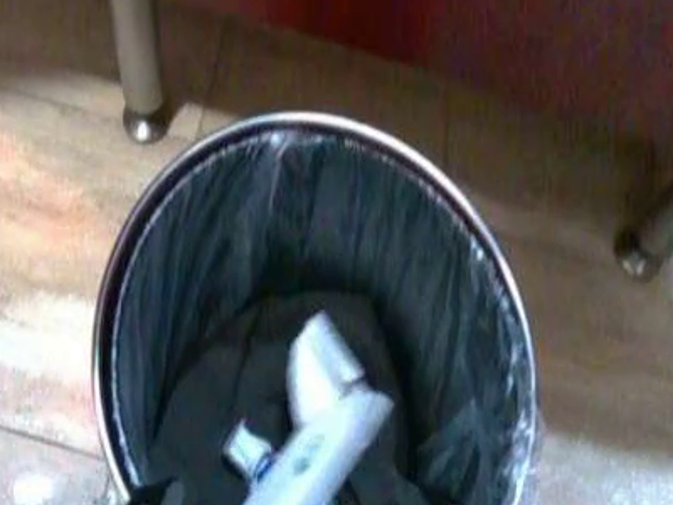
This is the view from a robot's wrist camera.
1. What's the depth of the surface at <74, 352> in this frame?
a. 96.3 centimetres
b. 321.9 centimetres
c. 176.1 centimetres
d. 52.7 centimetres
d
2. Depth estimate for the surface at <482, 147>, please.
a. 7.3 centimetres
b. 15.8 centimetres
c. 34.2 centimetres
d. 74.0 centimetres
d
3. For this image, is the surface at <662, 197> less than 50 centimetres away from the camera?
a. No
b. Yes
a
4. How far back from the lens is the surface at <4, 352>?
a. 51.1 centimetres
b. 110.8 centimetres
a
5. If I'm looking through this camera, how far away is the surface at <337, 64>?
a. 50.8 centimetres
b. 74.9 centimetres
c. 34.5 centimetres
b
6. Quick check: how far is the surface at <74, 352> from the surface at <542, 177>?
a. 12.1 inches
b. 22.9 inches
b
